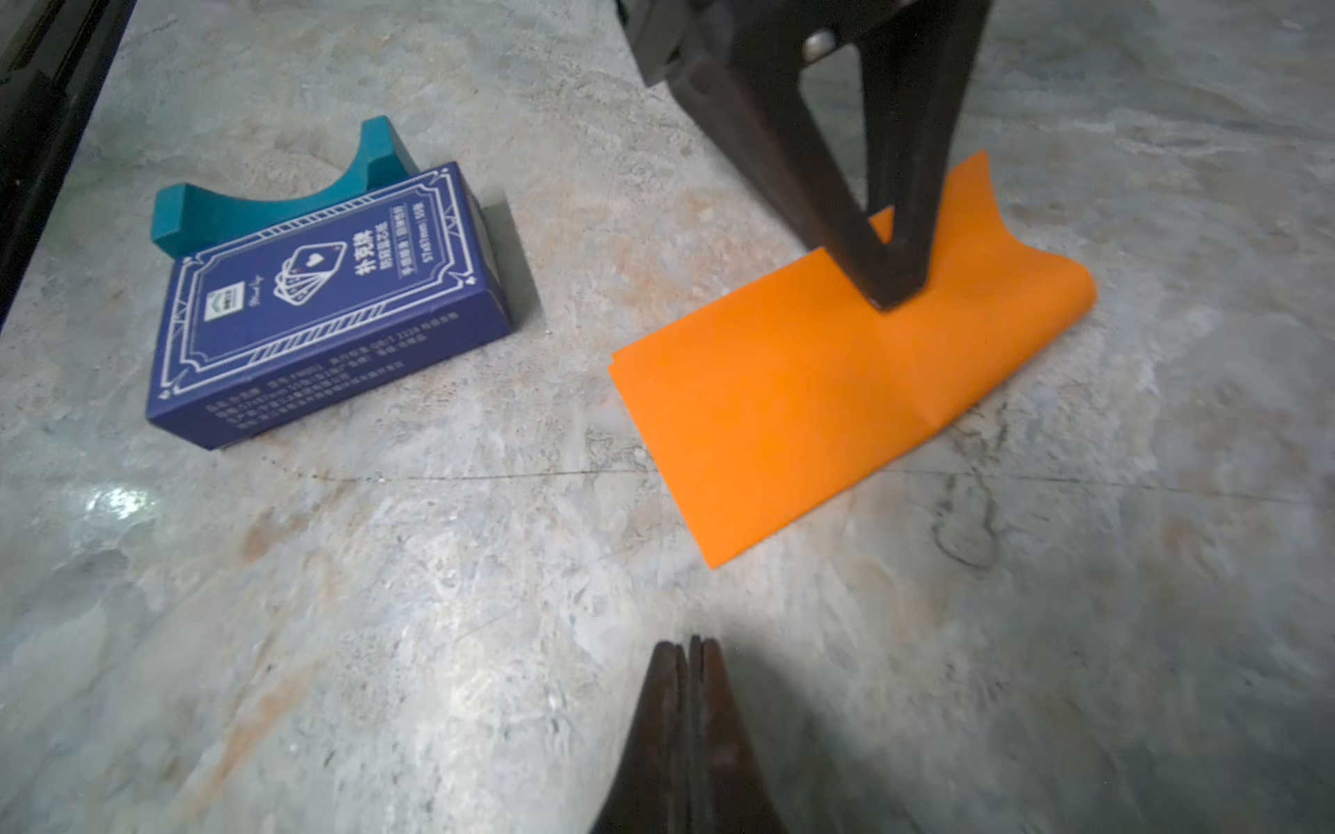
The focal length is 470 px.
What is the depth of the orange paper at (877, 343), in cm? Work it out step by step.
Physical size ~ 12.2 cm
Opposite edges: (658, 464), (1044, 252)
Apparent size = sqrt((1044 - 658)**2 + (464 - 252)**2) = 440 px
Distance = focal length * physical size / apparent size = 470 * 12.2 / 440 = 13.0 cm
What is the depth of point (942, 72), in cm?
10.3
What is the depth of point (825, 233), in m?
0.117
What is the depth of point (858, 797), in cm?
8.7
